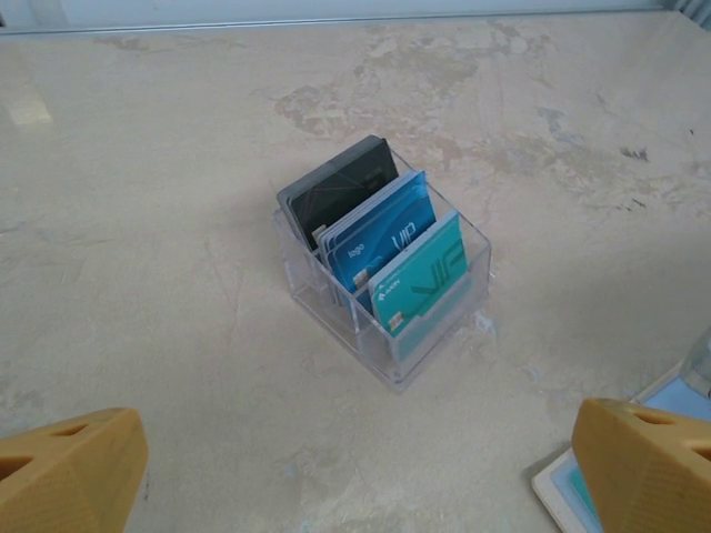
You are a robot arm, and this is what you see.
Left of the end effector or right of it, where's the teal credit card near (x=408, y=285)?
Right.
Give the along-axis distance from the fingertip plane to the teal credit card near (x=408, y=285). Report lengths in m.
0.160 meters.
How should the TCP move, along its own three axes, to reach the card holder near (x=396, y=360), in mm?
24 millimeters right; 88 millimeters down; 131 millimeters forward.
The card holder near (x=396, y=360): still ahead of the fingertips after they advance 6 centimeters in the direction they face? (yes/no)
Yes.
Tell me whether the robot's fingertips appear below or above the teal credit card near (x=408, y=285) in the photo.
Below.
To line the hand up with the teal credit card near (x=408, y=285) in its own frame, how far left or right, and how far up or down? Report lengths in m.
0.032 meters right; 0.055 meters down.
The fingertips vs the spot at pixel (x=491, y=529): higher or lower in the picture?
Higher.
